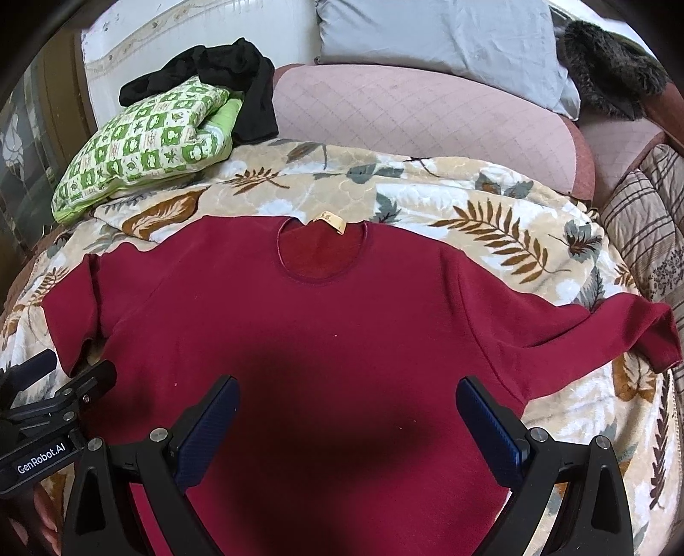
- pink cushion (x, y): (419, 124)
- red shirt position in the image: (324, 343)
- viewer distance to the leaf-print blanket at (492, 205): 326 mm
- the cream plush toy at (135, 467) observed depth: can't see any cream plush toy
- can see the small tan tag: true
